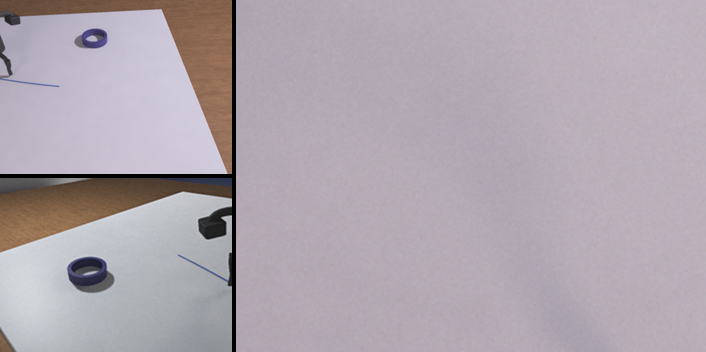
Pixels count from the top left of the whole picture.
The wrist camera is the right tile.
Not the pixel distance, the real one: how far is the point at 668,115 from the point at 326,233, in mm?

Estimated: 87mm.

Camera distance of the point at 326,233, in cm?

It's roughly 14.6cm from the lens.

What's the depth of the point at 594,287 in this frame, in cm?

14.5cm from the camera.

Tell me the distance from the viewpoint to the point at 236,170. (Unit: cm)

Looks like 14.4cm.

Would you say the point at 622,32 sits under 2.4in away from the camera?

No

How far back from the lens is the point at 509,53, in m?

Depth: 0.139m.

